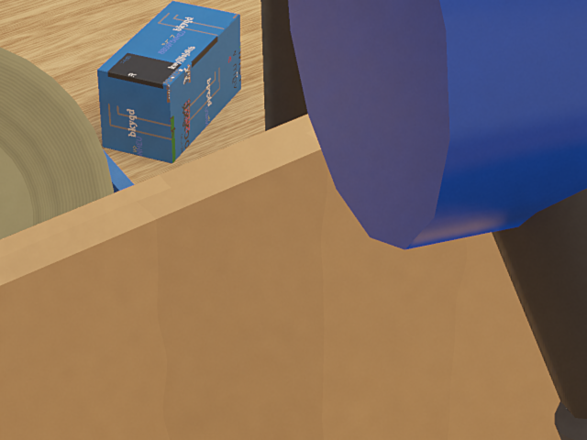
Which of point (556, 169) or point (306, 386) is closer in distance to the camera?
point (556, 169)

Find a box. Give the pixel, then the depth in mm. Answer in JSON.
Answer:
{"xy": [170, 81], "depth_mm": 1254}

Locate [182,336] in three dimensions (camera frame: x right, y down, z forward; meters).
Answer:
(-0.036, 0.038, 0.514)

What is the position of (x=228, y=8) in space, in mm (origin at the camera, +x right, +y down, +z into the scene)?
(-62, -203, 1522)

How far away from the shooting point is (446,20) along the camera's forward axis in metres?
0.236

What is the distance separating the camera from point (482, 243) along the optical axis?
23.62 inches

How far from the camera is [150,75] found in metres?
1.261

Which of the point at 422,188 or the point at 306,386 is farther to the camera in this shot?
the point at 306,386

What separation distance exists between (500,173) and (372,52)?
32 mm

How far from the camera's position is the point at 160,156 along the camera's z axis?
1291 mm

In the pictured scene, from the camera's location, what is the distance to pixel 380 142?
0.272m

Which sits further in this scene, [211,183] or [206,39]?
[206,39]

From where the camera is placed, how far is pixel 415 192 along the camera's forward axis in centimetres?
26.0

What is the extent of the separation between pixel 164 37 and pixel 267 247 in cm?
81.6

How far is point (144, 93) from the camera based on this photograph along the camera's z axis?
1263 millimetres

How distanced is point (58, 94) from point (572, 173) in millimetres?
724

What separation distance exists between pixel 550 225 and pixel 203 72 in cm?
105.1

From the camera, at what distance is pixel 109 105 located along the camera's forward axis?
1.285m
